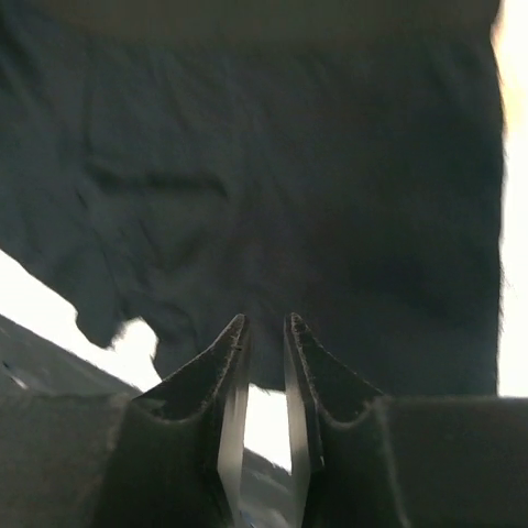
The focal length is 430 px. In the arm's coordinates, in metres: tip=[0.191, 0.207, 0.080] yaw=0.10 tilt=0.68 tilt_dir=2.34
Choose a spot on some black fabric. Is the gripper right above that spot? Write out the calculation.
Black fabric: pixel (184, 187)
Where the gripper would land: (332, 266)
Offset right in the image ≈ -0.083 m
Offset up in the image ≈ 0.031 m
Image right, in the arm's axes = (cos(yaw), sin(yaw)) = (cos(0.10), sin(0.10)) = (0.995, 0.100)
Image up, in the arm's axes = (-sin(yaw), cos(yaw)) = (-0.100, 0.995)
Move = offset right * image right + offset up * image up = -0.083 * (0.995, 0.100) + 0.031 * (-0.100, 0.995) = (-0.086, 0.023) m
Target = tip + move = (0.191, 0.207) + (-0.086, 0.023) = (0.105, 0.230) m
Length of the move = sqrt((-0.086)^2 + 0.023^2) = 0.089 m
Lined up (within 0.02 m)? 0.089 >= 0.02, so no
